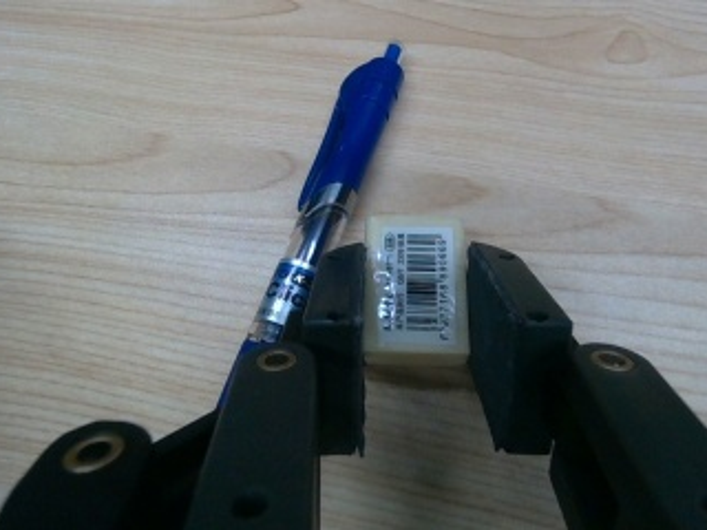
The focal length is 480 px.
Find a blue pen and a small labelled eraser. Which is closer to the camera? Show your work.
Blue pen: at (370, 85), depth ≈ 13.1 cm
Small labelled eraser: at (416, 334), depth ≈ 9.0 cm
Compare the depths: 9.0 < 13.1
Closer: small labelled eraser
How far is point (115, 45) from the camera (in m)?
0.16
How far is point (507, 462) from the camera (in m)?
0.10
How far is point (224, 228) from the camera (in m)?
0.13
